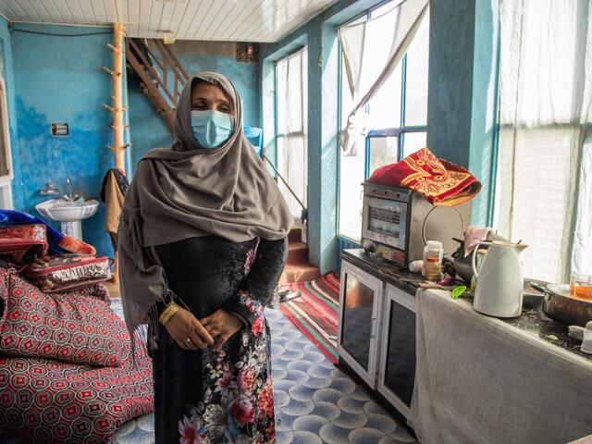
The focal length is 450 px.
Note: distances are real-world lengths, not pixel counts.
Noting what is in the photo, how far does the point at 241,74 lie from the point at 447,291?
204 inches

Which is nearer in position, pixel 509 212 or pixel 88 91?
pixel 509 212

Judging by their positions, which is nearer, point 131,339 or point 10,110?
point 131,339

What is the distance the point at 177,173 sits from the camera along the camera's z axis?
1.34 metres

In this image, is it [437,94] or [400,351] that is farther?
[437,94]

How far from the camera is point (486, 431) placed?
1527 millimetres

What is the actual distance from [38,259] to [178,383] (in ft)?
4.90

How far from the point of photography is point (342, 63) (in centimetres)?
427

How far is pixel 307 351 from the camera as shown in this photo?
3066 mm

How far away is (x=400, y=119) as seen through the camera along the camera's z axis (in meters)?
3.55

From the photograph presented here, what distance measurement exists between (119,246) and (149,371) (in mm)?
1290

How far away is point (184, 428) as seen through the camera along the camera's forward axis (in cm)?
135

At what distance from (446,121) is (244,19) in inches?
105

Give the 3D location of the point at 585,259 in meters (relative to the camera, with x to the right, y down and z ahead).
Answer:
(1.25, 0.16, 1.94)

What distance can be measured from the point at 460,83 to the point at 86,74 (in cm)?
375

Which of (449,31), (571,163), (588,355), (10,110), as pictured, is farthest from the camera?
(10,110)

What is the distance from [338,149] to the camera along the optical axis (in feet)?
14.7

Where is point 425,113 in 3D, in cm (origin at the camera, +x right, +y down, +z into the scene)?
(95, -79, 327)

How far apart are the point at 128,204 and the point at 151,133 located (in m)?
4.90

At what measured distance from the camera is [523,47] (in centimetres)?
218

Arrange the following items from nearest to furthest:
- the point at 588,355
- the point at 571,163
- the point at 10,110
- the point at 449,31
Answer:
1. the point at 588,355
2. the point at 571,163
3. the point at 449,31
4. the point at 10,110

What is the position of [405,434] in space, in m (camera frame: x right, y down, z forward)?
(0.52, 1.01, 2.15)

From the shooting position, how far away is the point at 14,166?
14.0ft
